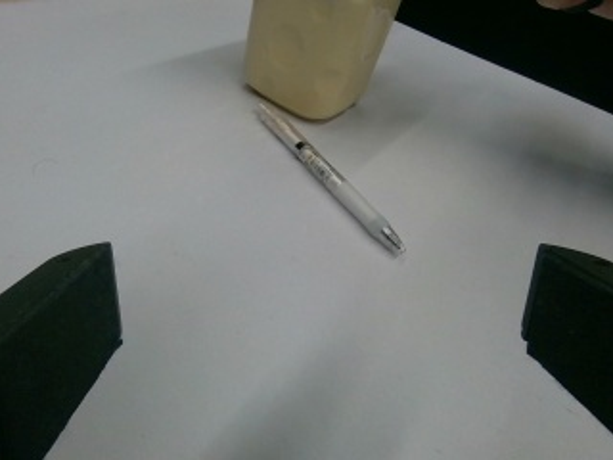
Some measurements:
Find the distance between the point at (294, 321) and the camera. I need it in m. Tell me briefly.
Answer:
Maybe 0.185 metres.
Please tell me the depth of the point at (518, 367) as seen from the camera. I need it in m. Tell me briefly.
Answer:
Around 0.202 metres.
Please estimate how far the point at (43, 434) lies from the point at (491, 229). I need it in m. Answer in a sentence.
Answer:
It's about 0.268 metres.
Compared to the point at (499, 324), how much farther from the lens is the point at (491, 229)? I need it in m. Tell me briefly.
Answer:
0.057 metres behind.
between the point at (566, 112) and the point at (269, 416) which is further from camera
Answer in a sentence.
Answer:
The point at (566, 112) is farther.
